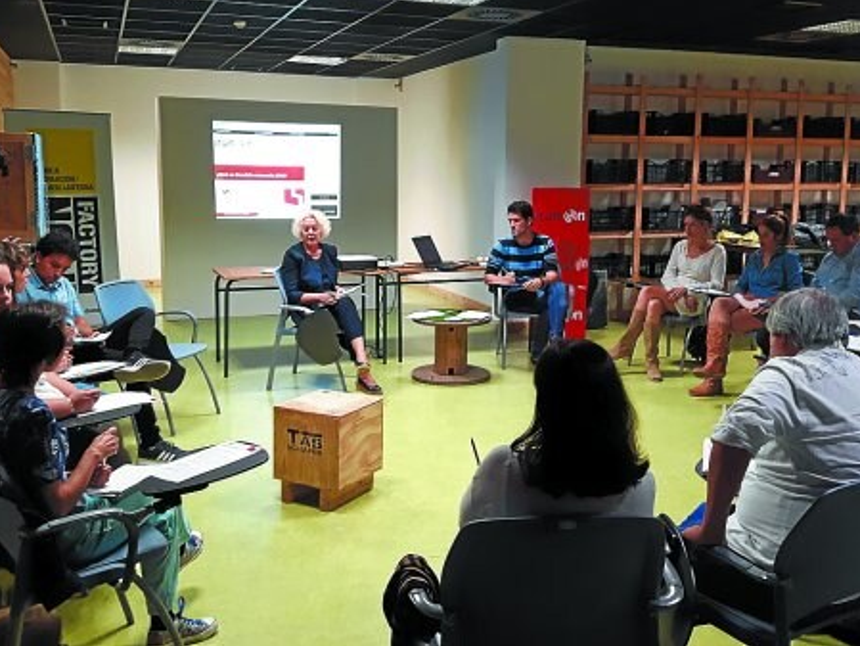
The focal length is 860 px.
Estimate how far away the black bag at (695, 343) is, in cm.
659.2
